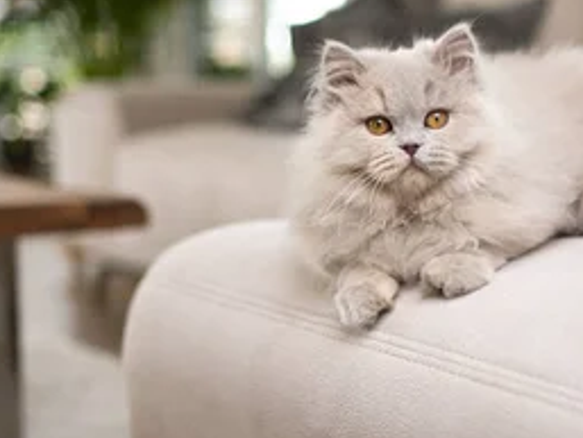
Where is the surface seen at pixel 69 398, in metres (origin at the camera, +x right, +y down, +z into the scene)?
(-0.40, 0.32, 2.14)

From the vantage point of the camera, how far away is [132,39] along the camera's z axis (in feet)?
15.2

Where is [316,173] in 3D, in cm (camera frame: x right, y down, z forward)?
(2, -4, 102)

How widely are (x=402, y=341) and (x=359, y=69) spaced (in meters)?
0.24

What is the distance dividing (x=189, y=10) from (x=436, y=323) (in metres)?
4.82

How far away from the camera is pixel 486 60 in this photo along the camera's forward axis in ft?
3.88

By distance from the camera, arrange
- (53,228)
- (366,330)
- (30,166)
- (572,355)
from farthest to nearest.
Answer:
(30,166)
(53,228)
(366,330)
(572,355)

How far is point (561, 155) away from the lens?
42.5 inches

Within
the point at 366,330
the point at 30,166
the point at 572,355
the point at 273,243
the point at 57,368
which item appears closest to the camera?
the point at 572,355

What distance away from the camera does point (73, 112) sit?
125 inches

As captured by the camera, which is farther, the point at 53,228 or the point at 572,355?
the point at 53,228

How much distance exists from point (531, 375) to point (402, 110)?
0.85 feet

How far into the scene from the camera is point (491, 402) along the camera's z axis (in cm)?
83

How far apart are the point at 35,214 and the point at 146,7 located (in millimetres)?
2991

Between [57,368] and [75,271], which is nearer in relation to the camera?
[57,368]

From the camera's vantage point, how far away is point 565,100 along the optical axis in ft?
3.78

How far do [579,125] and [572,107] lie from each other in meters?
0.02

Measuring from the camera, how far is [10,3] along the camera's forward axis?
4.78 meters

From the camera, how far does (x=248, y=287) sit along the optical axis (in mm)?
1125

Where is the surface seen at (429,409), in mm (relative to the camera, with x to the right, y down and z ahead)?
(101, 140, 874)

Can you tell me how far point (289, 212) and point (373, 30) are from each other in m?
1.50

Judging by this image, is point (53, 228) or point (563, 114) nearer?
point (563, 114)

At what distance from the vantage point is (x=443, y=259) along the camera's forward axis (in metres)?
0.96
